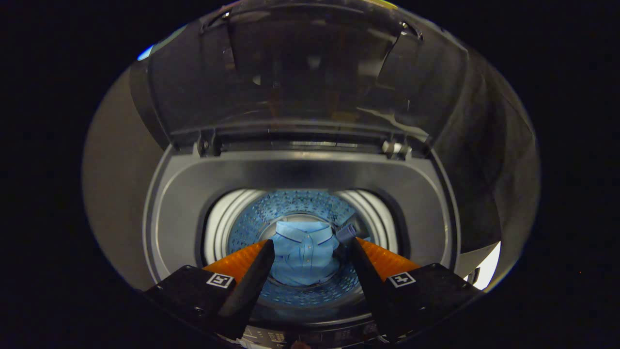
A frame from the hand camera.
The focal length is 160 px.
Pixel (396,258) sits 9.9 centimeters from the camera.
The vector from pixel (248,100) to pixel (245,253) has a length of 18.5 centimeters.
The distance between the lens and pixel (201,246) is 16.1 centimeters.
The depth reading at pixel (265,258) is 11.8 centimeters.
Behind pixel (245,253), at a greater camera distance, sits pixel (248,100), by 3.6 centimeters.
